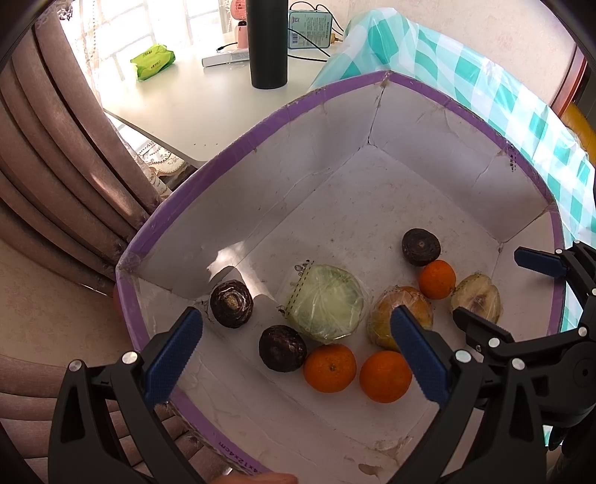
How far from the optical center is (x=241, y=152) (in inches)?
5.40

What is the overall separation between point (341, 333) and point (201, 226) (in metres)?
0.124

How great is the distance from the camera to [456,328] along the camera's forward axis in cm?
18.8

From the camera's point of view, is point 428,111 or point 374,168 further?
point 374,168

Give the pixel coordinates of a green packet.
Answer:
[152, 61]

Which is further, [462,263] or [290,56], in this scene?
[290,56]

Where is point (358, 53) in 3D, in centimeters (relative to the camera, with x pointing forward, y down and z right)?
(19.6, -22.9, 7.4)

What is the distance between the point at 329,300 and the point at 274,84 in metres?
0.363

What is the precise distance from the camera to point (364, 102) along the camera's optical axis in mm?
205

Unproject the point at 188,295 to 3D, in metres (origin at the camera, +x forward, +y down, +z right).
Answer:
(0.177, 0.043, -0.093)

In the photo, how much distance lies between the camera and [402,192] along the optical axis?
25.7 centimetres

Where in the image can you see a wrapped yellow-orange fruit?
(387, 311)

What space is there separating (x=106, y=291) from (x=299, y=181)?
74.2 cm

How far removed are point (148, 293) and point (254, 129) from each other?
122 millimetres

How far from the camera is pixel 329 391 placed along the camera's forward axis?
0.152 meters

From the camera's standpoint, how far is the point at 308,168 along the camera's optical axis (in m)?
0.224

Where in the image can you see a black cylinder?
[268,40]

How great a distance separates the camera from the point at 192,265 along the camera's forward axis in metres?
0.160

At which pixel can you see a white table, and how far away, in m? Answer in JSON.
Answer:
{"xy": [201, 101], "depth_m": 0.324}

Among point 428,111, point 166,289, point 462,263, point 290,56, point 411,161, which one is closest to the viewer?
point 166,289

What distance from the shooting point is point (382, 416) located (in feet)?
0.517
